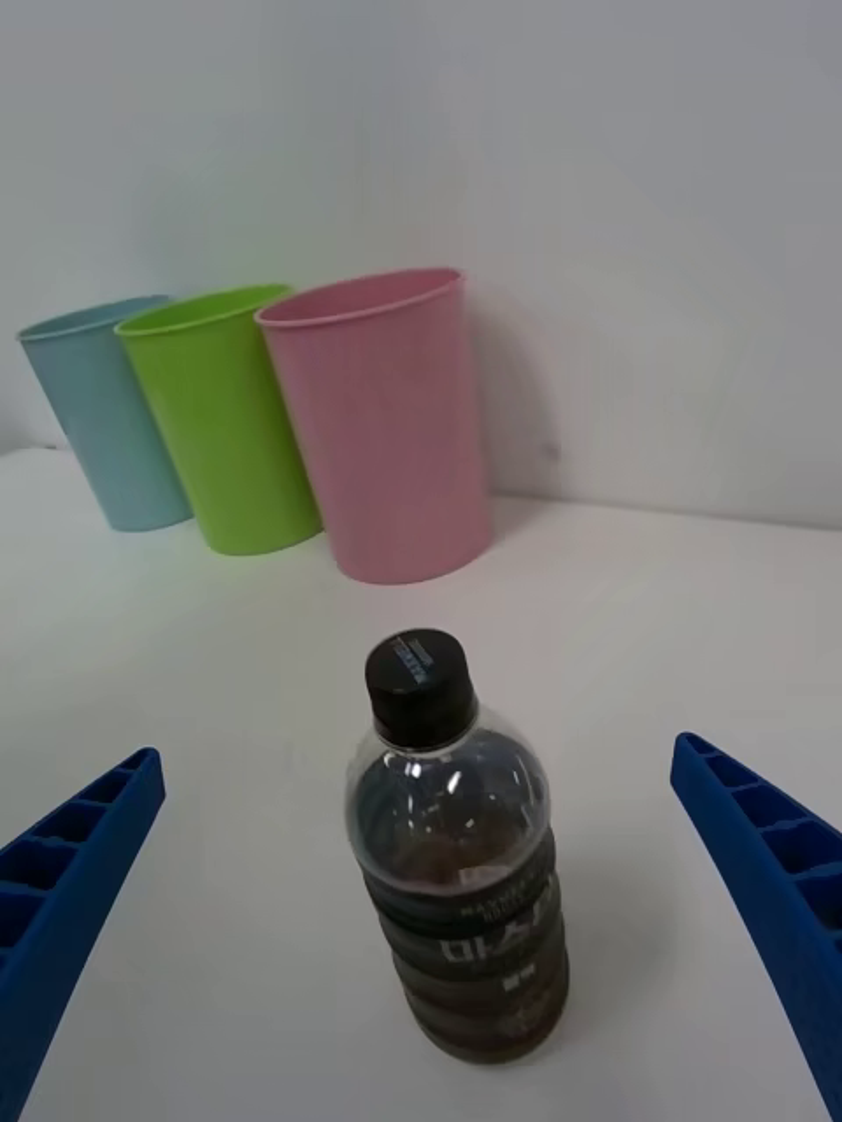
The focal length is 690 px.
Operator: Can you tell how far the bottle is from the camera? Roughly is fine.
Robot: 21 cm
Operator: How wide must the gripper open to fit around the bottle? Roughly is fine.
Robot: 6 cm
